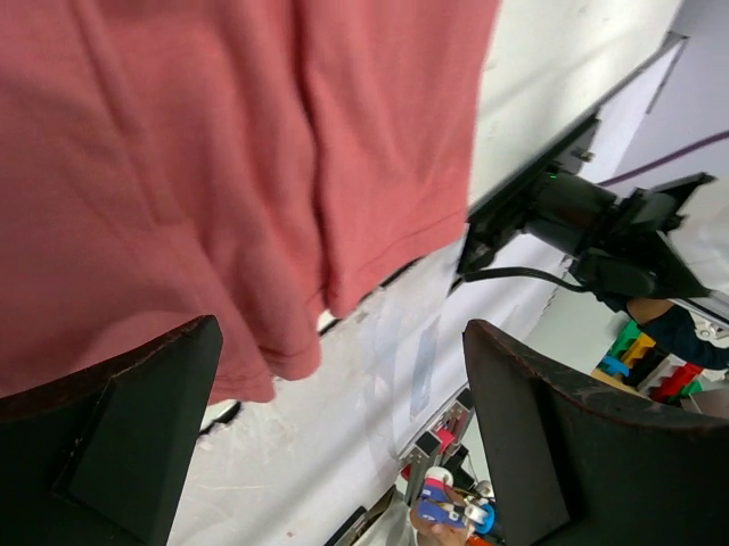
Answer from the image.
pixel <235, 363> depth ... 189 millimeters
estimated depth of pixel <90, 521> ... 81 millimeters
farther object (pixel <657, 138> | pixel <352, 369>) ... pixel <657, 138>
